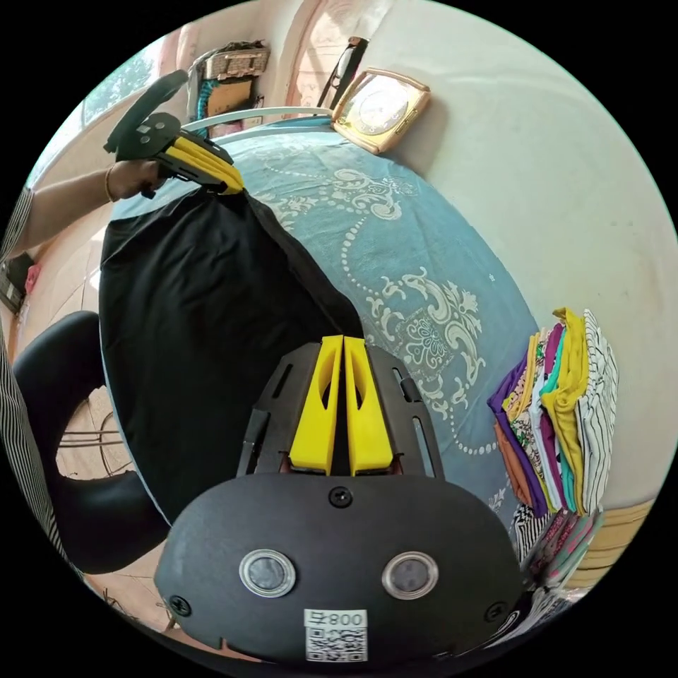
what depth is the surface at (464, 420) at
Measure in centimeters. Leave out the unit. 36.4
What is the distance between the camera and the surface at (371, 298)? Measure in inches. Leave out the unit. 15.7
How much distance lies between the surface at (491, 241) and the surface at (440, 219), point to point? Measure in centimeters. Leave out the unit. 24.8
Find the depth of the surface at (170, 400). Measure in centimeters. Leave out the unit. 24.1
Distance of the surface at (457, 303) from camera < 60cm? yes
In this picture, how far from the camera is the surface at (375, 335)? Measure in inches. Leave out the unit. 14.7
